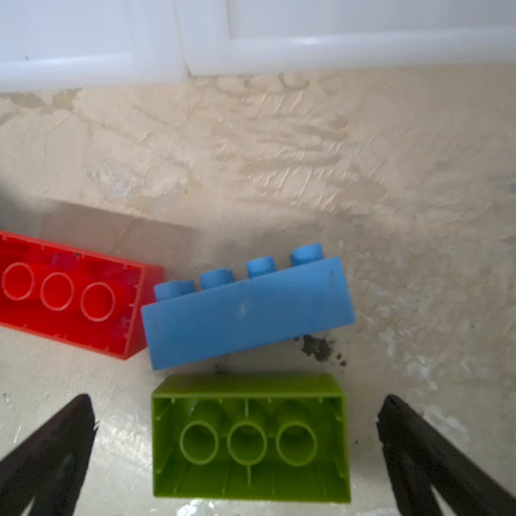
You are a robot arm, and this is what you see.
Input: Counting pixel rows from the top of the image, which of the upside-down green lego @ 251,440 or the blue lego @ 247,308 has the higher row index?
Output: the upside-down green lego
Input: Making a two-panel strip of the blue lego @ 247,308 and the red lego @ 62,293 arranged as they are in the photo, which panel goes on the right, the blue lego @ 247,308 or the red lego @ 62,293?
Output: the blue lego
Input: If someone said the red lego @ 62,293 is to the right of the blue lego @ 247,308 in this photo, would they be wrong?
Output: yes
Input: If the image is read out row by row starting from the top, is the blue lego @ 247,308 reached after the upside-down green lego @ 251,440?
Output: no
